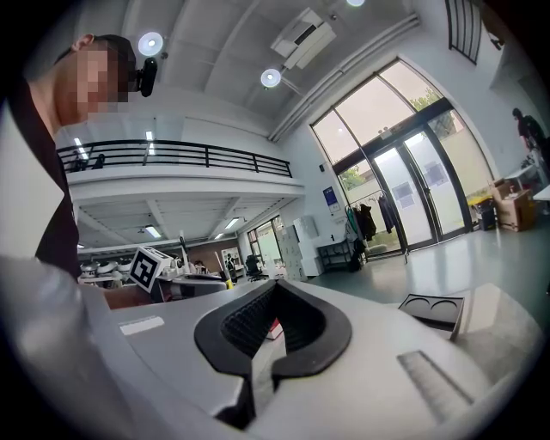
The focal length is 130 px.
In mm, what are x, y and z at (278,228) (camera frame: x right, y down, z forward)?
(75, 452, 5281)

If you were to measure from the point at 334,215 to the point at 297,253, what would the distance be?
4.971 feet

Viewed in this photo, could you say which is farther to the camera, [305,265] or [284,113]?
[284,113]

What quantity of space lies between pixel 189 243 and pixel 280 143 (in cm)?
600.0

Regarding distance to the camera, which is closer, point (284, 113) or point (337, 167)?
point (337, 167)

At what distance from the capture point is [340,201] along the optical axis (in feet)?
9.877

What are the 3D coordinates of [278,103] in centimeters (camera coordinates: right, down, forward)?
(6.4, -406.2, 376.4)

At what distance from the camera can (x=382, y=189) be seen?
2423 millimetres

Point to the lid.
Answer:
[430, 308]

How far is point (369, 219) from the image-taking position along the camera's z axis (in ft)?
7.965

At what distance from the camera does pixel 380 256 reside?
8.351 feet

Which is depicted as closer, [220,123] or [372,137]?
[372,137]

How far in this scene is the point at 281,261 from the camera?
5226 millimetres

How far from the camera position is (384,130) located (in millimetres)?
2148

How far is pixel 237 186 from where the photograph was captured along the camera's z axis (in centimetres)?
264.8

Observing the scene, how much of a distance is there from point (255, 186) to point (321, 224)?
2.041m

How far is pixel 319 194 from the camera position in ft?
11.390

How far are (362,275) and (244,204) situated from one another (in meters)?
3.591
